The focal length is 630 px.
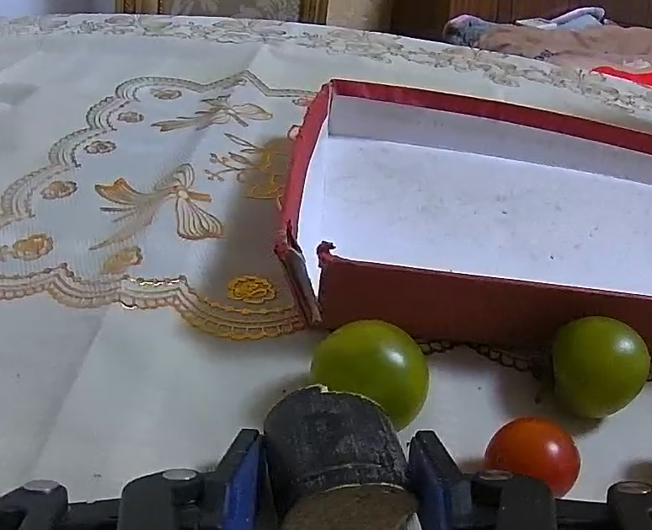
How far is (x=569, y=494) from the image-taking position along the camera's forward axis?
165mm

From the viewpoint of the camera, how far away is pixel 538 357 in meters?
0.21

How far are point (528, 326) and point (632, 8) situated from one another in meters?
2.01

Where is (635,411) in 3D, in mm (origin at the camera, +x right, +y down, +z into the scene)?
(108, 50, 198)

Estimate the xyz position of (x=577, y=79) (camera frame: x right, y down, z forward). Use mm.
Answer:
(265, -199, 613)

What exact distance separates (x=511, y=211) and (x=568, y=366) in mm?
139

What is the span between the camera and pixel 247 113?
0.38m

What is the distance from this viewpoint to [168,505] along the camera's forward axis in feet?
0.29

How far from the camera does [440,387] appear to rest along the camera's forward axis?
199 mm

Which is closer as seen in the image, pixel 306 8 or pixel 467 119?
pixel 467 119

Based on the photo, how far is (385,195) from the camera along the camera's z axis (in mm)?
309

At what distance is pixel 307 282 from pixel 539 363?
88 millimetres

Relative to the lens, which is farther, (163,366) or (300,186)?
(300,186)

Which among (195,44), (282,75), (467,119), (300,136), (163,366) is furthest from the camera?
(195,44)

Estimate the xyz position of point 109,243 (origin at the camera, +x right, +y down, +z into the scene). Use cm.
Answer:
(-8.9, -1.0, 24.9)

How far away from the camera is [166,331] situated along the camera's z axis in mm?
206

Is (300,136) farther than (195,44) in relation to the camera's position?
No

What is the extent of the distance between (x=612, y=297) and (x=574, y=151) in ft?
0.65

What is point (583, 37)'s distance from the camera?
1297 millimetres

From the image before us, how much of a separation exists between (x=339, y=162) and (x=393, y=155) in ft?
0.12

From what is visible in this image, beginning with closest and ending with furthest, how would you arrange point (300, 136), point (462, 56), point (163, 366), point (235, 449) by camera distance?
point (235, 449) → point (163, 366) → point (300, 136) → point (462, 56)

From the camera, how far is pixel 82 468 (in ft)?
0.50

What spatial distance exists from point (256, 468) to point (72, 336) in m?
0.10
